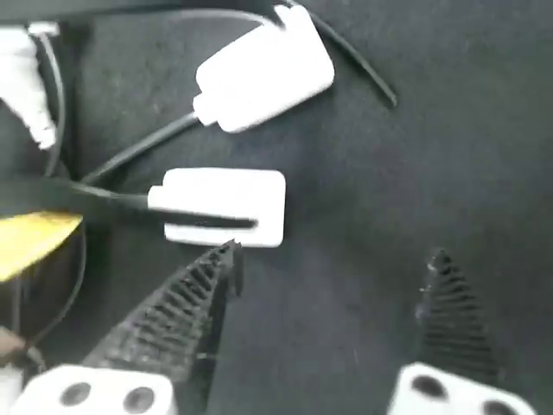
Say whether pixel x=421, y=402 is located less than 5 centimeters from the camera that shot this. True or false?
False.
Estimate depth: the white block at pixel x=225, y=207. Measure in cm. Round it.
17 centimeters.
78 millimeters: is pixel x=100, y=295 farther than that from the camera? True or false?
True.
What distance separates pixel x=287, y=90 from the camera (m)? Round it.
0.16 meters.
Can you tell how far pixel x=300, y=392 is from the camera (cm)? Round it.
19 centimeters.
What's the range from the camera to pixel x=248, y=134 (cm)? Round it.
18 centimeters.
